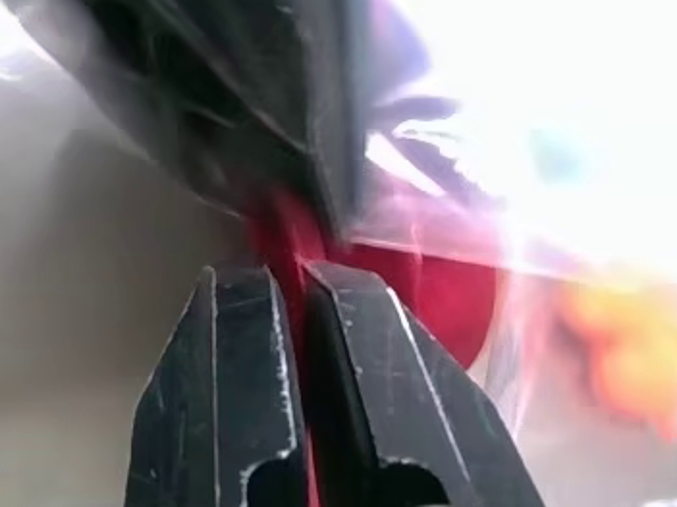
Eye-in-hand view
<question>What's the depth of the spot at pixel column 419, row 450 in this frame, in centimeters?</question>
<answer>6.7 centimeters.</answer>
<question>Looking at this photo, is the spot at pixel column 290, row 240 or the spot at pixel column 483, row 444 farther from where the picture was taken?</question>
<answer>The spot at pixel column 290, row 240.</answer>
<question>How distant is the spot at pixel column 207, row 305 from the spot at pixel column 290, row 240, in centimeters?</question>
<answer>2.2 centimeters.</answer>
